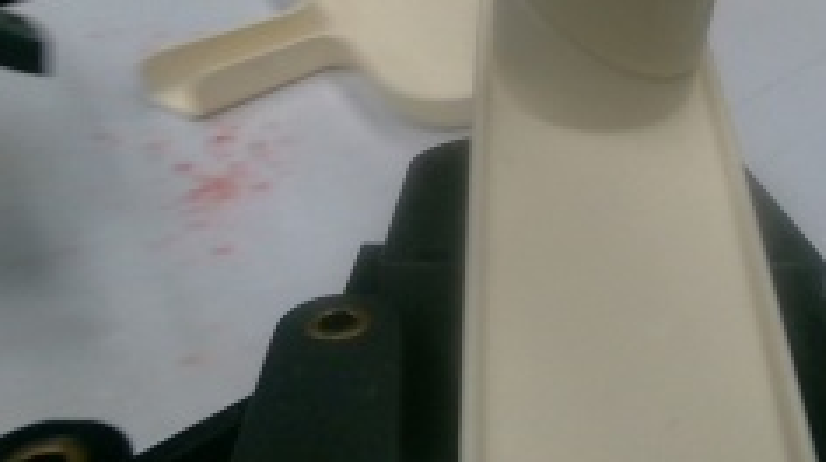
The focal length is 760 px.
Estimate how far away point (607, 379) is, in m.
0.071
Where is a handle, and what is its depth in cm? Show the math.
Location: (215, 71)
Edges: (151, 97), (327, 29)
Span in the image = sqrt((327 - 151)**2 + (97 - 29)**2) = 189 px
Physical span ~ 8.2 cm
Distance from the camera = focal length * physical span / span in the image = 760 * 8.2 / 189 = 33.0 cm
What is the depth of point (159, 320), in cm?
25.8
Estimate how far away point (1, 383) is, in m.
0.243
